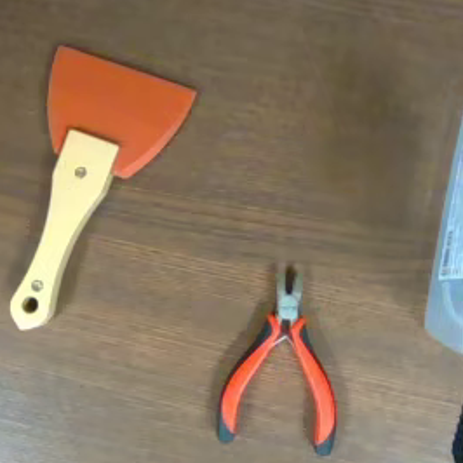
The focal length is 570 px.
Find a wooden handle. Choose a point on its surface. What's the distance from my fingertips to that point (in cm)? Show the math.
Where the fingertips would meet: at (187, 425), depth ≈ 9.5 cm
Wooden handle: at (84, 164), depth ≈ 35.8 cm
Forward = object depth - fingertip depth = 35.8 - 9.5 = 26.3 cm
Right of the fingertips ≈ -6.8 cm
Down from the fingertips ≈ -7.2 cm
Total distance = √(forward² + right² + down²) = √(26.3² + (-6.8)² + (-7.2)²) = 28.1 cm
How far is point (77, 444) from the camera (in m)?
0.36
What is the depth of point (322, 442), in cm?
33.7
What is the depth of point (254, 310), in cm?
35.6
